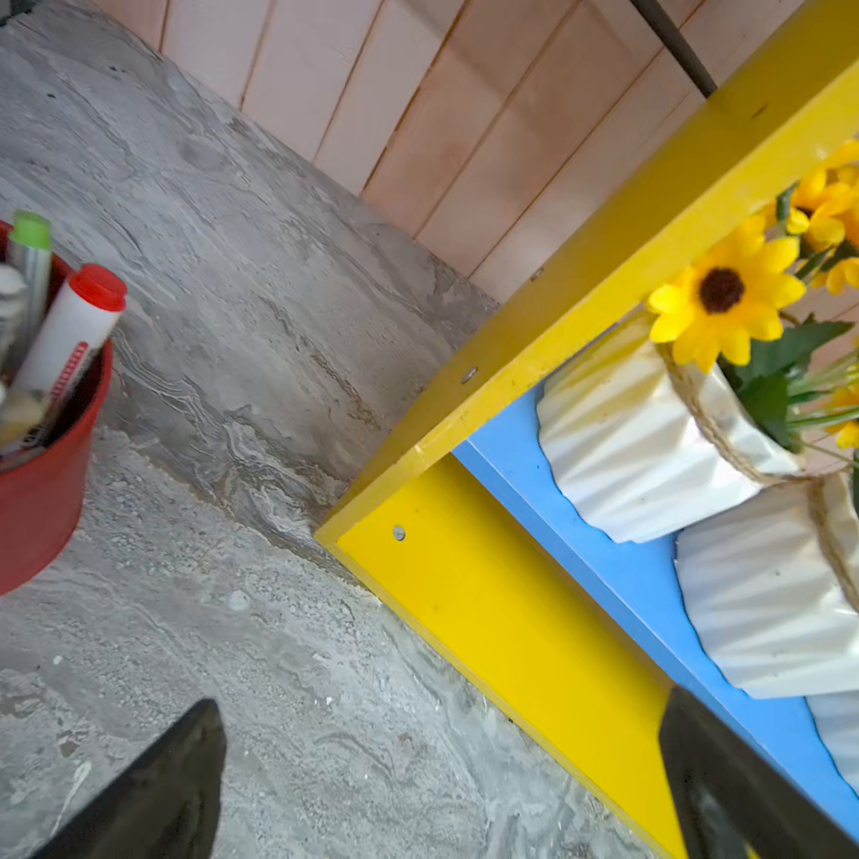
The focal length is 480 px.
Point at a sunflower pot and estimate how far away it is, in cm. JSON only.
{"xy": [658, 452], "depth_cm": 18.8}
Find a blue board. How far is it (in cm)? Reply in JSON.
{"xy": [624, 574], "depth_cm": 22.4}
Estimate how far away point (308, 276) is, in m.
0.386
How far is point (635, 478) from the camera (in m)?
0.198
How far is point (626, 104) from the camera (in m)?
0.396
